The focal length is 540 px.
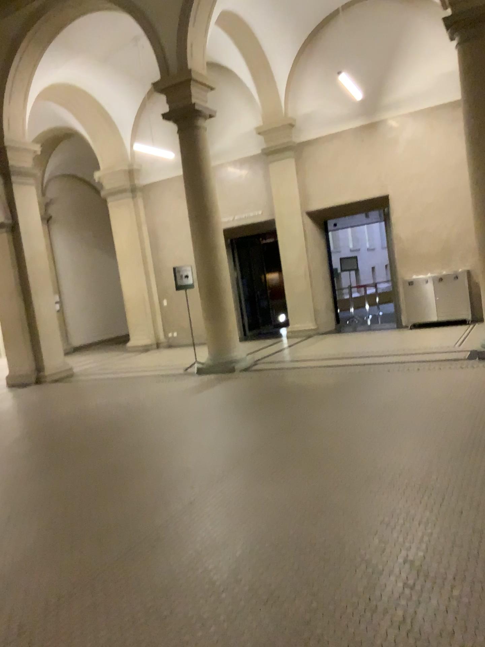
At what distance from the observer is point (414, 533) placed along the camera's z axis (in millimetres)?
2777

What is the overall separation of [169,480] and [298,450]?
104 centimetres

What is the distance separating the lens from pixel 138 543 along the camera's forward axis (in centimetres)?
307

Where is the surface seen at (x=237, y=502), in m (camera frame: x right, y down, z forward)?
(-0.02, 1.18, 3.43)

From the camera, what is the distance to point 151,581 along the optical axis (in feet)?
8.73

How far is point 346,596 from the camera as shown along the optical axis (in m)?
2.32

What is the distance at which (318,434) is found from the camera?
15.0 ft

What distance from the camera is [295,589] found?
7.97 feet

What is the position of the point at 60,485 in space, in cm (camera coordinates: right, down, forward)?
(-141, 132, 422)

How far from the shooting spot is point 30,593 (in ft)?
8.86

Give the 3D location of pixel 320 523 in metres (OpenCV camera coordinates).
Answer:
(0.44, 1.15, 3.02)

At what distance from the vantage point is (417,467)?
142 inches

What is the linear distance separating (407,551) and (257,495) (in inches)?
44.4

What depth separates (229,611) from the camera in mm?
2336
